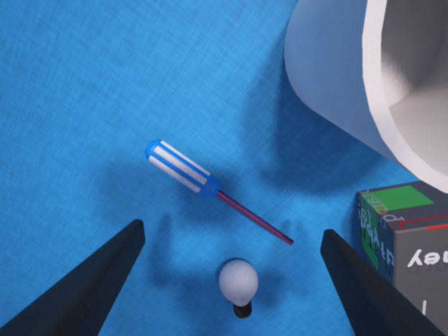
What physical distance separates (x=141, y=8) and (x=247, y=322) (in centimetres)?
23.8

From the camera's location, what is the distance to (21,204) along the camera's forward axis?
0.172 meters

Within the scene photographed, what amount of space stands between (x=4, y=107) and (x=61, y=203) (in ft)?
0.227

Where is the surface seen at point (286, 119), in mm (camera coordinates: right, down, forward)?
(35, -28, 134)

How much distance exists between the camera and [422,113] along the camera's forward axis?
0.330ft

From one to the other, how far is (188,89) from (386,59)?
100 mm

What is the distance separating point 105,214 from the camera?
17.0 centimetres

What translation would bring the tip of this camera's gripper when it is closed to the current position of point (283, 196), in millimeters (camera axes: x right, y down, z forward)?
(35, -14, 40)

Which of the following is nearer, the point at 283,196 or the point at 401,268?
the point at 401,268

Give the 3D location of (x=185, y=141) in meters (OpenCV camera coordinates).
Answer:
(-0.023, -0.016, 0.143)

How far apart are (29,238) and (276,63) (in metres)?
0.219

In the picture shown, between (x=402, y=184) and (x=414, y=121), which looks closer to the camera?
(x=414, y=121)

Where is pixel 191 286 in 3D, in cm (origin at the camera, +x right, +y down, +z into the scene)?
(-2.6, 9.6, 19.2)

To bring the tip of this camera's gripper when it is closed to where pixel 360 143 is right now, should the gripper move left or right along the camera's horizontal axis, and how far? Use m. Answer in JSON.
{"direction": "right", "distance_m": 0.075}

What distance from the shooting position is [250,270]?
160 millimetres

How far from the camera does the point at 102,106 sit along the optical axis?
13.9cm

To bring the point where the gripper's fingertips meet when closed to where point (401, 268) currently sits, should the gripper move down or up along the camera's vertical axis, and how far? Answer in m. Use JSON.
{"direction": "down", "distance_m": 0.018}

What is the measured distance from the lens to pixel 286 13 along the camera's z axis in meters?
0.114

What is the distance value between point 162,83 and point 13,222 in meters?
0.162

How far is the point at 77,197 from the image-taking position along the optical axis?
0.166 metres

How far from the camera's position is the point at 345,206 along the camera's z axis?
0.153 metres

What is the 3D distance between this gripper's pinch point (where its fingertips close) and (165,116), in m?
0.077

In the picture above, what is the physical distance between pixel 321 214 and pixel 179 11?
0.472 feet

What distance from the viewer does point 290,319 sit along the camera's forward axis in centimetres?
19.8
